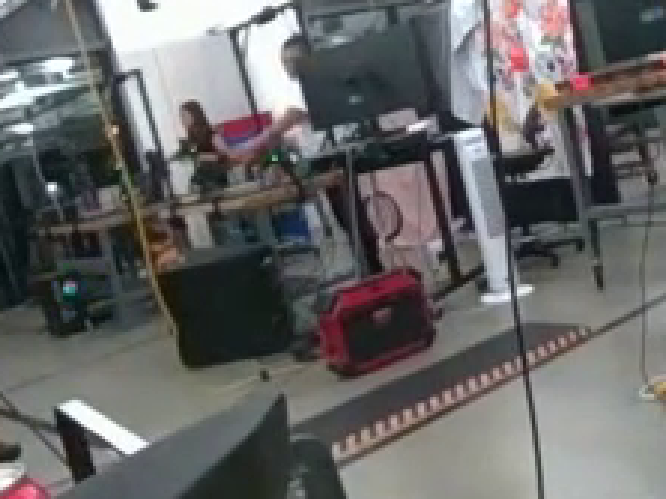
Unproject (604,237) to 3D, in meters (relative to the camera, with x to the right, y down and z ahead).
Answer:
(1.466, -0.065, 5.072)

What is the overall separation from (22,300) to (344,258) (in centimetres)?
178.9

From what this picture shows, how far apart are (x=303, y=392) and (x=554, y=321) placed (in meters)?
1.078

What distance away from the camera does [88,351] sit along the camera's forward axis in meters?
5.405

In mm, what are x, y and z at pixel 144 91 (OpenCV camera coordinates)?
(-958, -833, 5359)

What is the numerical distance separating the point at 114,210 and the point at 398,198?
5.165ft

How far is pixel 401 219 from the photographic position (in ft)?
15.743

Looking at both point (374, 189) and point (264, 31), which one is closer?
point (374, 189)

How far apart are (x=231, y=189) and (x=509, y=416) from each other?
2.356 meters

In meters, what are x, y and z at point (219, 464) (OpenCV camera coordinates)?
(-0.010, 0.019, 0.090)

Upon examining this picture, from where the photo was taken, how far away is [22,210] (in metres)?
5.483

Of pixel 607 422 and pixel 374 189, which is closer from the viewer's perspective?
pixel 607 422

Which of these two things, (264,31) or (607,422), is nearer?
(607,422)

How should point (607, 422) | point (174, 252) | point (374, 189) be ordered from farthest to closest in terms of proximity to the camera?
point (174, 252)
point (374, 189)
point (607, 422)

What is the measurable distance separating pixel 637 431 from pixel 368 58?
2.103 metres

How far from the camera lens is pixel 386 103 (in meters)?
4.158

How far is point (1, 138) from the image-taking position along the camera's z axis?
5.440 m

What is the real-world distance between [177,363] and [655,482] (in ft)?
9.045

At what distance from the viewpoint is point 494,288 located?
4.654 metres

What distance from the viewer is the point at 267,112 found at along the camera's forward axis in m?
5.299

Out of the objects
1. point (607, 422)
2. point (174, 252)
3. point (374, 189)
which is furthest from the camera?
point (174, 252)

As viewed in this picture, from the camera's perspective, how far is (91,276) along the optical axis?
560.4 cm

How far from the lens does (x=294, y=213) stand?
206.62 inches
